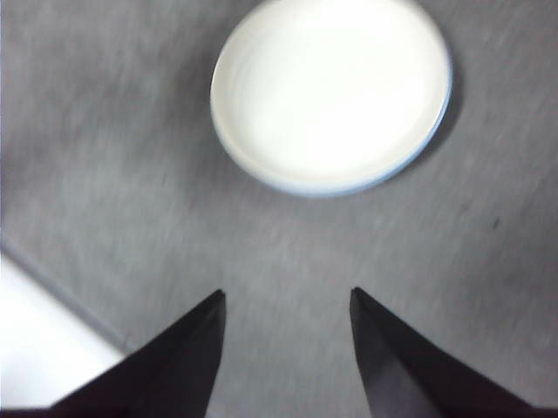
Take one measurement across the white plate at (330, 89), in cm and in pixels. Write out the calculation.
Real span ≈ 21.0 cm
Opposite edges: (211, 97), (448, 97)
Span in the image = 448 - 211 = 237 px
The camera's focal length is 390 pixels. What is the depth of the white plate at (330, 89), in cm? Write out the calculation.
Depth = focal length × real span / span in the image = 390 × 21.0 / 237 = 34.6 cm
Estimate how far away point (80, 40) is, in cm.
48.4
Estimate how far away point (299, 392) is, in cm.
30.6
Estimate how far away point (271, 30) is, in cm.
38.9
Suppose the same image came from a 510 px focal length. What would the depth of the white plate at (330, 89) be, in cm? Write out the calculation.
Depth = focal length × real span / span in the image = 510 × 21.0 / 237 = 45.2 cm
